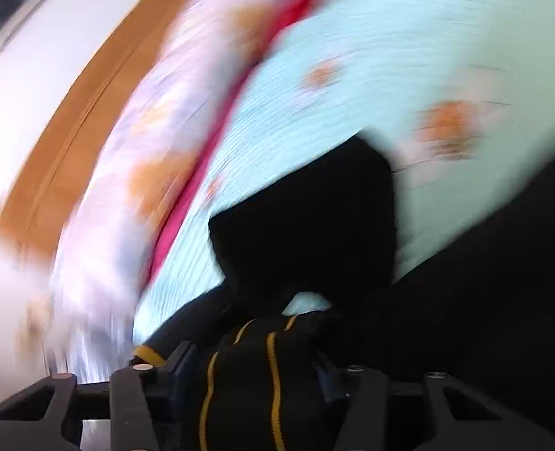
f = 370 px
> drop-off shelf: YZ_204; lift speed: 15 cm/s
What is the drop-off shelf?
YZ_204
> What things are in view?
In view are black fabric with yellow-orange stripes, a pale blue floral sheet, a white and orange patterned fabric with a pink-red edge, a brown wooden-looking surface and dark gripper fingers.
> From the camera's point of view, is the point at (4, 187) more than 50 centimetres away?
yes
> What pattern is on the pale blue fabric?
It has a pattern of blurry orange and pale pink flowers.
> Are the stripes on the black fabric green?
No, the stripes on the black fabric are yellow-orange.
